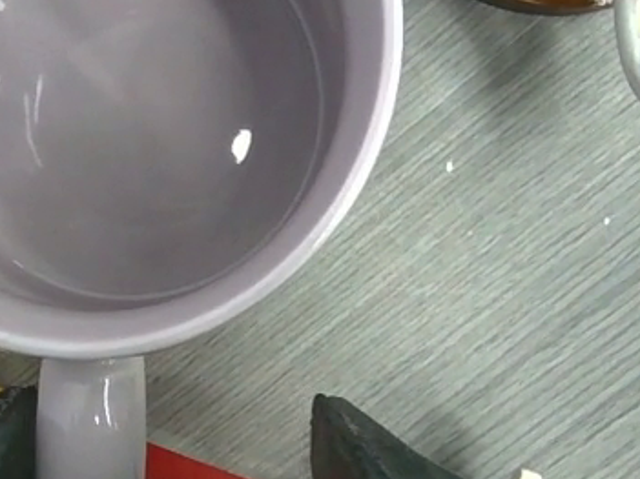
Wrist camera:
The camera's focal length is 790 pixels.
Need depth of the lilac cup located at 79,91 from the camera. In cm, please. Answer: 13.9 cm
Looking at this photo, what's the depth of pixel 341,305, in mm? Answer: 217 mm
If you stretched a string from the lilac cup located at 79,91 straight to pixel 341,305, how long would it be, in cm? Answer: 10.2 cm
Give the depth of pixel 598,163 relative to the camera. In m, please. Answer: 0.226 m
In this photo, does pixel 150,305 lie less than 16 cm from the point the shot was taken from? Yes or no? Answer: Yes
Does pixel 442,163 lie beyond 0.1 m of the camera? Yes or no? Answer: Yes
